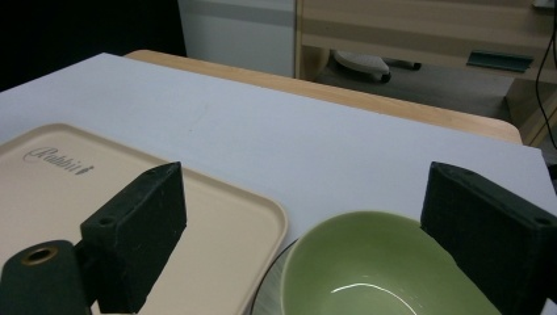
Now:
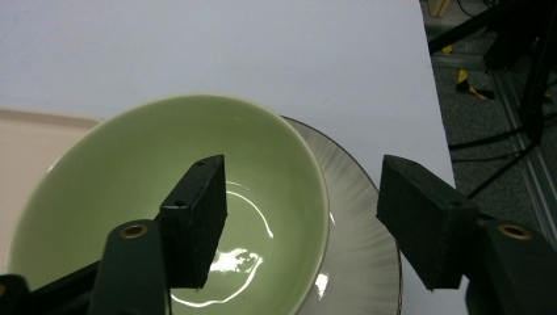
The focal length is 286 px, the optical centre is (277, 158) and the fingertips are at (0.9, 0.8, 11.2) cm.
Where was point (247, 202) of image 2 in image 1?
[399, 301]
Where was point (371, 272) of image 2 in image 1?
out of view
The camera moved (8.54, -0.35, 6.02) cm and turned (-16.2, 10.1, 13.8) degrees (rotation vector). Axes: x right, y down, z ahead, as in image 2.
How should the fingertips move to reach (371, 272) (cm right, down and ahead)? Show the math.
Same point in image 1: out of view, so can't triangulate
Depth ≈ 14.4 cm
Right of the camera = (x − centre x) × depth ÷ focal length = (371 − 277) × 14.4 ÷ 286 = 4.7 cm
Down from the camera = (y − centre y) × depth ÷ focal length = (272 − 158) × 14.4 ÷ 286 = 5.7 cm
Offset = (right, down, depth) − fingertips = (4.7, 5.7, 14.4) − (0.9, 0.8, 11.2) = (3.8, 4.9, 3.2) cm
Is that point where the fingertips would close? no
